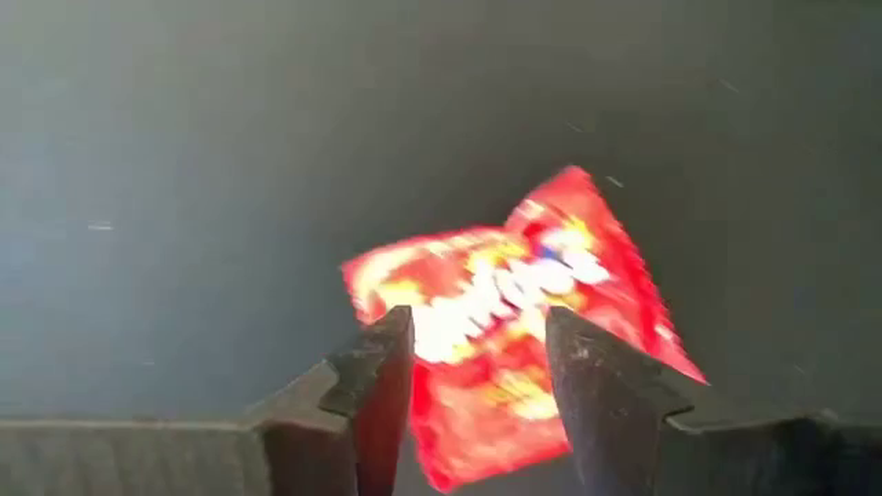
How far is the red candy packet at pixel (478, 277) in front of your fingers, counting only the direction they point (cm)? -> 1.5 centimetres along the approach axis.
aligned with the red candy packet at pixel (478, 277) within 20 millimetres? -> Yes
